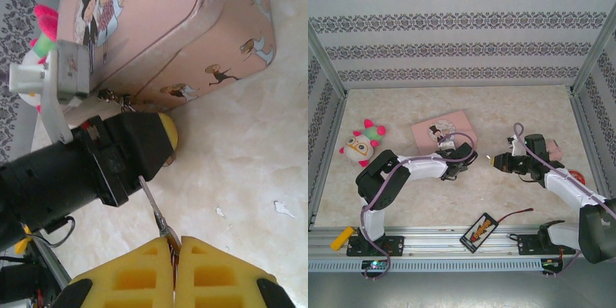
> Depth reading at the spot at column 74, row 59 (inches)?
8 in
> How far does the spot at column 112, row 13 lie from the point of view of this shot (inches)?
9 in
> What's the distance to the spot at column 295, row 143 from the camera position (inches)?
7 in
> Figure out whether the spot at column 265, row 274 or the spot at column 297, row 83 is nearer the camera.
The spot at column 265, row 274
